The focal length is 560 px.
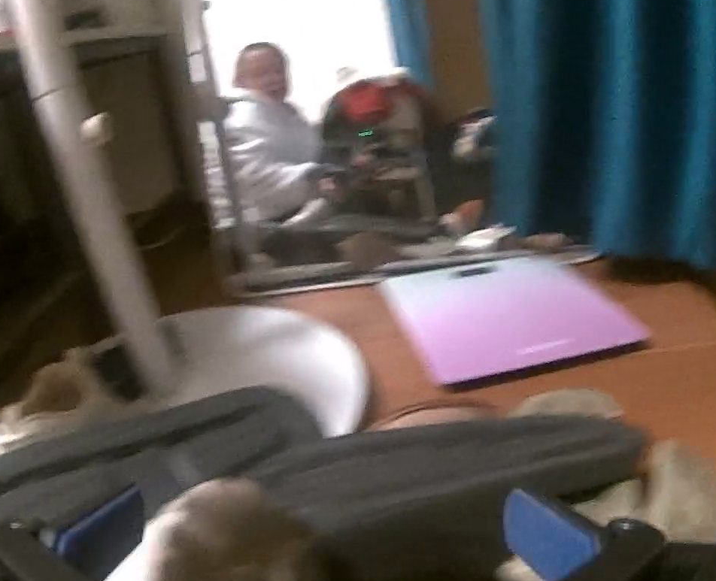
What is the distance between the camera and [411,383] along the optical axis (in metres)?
0.549

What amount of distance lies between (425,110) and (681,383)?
202.6cm

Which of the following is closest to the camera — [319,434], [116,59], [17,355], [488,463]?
[488,463]

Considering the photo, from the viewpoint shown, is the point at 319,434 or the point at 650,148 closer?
the point at 319,434

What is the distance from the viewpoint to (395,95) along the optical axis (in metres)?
2.264

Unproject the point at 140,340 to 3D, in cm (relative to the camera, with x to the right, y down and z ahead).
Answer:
(-19.0, 4.1, 46.2)

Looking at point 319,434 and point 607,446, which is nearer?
point 607,446

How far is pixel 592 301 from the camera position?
0.635 m

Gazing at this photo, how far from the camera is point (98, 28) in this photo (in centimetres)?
62.5

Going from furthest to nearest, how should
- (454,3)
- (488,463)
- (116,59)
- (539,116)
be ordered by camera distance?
(454,3) > (116,59) > (539,116) > (488,463)

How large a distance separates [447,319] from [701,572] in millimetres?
561

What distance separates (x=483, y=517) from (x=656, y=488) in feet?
0.467

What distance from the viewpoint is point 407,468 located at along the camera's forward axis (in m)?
0.306

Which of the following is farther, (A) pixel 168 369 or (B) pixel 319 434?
(A) pixel 168 369

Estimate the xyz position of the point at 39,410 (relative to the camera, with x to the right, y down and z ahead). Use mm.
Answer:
(-242, 86, 369)

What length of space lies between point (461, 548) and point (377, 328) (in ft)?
1.335

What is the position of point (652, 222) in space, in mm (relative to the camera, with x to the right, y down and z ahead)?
(374, -95, 638)

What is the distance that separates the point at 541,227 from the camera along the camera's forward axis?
0.721 metres

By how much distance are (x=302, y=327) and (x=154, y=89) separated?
1.793 feet

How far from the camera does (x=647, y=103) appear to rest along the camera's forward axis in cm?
58.0

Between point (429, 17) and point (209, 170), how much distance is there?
1.866 m

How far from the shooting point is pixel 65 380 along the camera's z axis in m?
0.398

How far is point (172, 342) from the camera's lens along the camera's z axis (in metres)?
0.604
